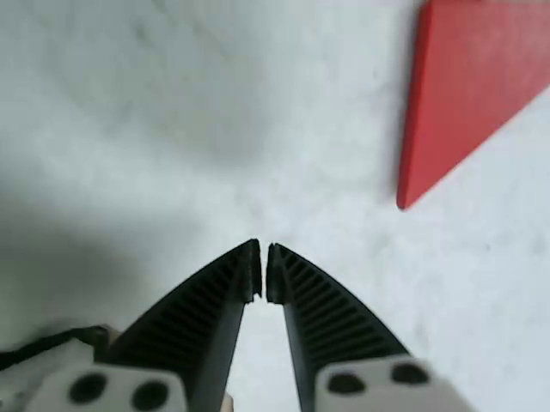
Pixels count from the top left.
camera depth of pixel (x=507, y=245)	0.17 meters
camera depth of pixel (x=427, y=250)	0.16 meters
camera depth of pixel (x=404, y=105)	0.14 meters
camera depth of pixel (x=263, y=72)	0.13 meters
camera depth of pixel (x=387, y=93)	0.14 meters
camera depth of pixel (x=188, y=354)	0.08 meters
